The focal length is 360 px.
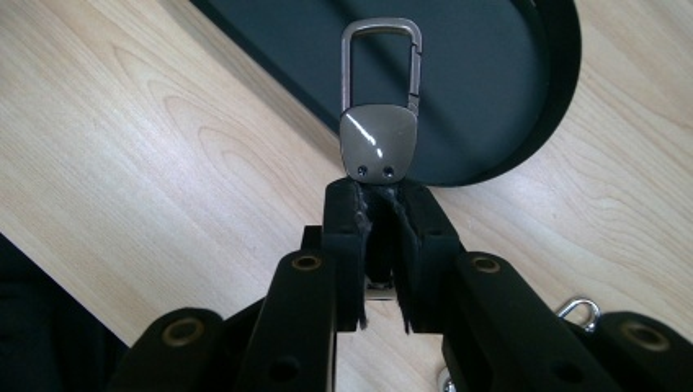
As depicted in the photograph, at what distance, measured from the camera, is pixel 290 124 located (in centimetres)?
23.0

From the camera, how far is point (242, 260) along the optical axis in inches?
9.17

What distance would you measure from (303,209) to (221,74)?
0.102 m

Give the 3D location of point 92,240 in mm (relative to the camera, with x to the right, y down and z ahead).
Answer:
(-166, 30, 231)

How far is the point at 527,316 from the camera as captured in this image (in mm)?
58

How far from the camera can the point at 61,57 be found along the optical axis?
0.227 meters

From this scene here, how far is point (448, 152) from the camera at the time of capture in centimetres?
23.0

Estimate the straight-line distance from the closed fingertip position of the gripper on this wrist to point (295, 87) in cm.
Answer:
14.4

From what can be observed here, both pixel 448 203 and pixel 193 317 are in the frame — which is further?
pixel 448 203

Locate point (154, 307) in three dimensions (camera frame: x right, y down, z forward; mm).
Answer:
(-126, 74, 233)

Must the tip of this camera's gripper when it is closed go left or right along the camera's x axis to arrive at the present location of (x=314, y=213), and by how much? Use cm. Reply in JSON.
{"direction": "left", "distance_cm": 2.9}

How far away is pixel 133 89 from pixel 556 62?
0.885 feet

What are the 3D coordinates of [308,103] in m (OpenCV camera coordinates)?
(-0.024, -0.059, 0.227)

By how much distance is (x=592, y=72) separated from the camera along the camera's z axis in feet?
0.762

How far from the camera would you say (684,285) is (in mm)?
238

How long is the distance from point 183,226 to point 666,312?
12.88 inches

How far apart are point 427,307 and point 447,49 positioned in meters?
0.194

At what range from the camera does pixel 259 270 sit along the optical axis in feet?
0.765

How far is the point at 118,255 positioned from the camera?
0.232 meters

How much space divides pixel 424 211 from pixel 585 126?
8.14 inches

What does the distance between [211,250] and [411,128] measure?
0.177 m

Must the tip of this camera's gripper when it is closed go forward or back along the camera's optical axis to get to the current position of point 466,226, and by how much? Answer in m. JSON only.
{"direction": "forward", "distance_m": 0.122}

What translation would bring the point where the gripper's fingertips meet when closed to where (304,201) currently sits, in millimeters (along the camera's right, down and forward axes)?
(-36, -3, 120)

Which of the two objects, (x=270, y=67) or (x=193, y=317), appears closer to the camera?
(x=193, y=317)
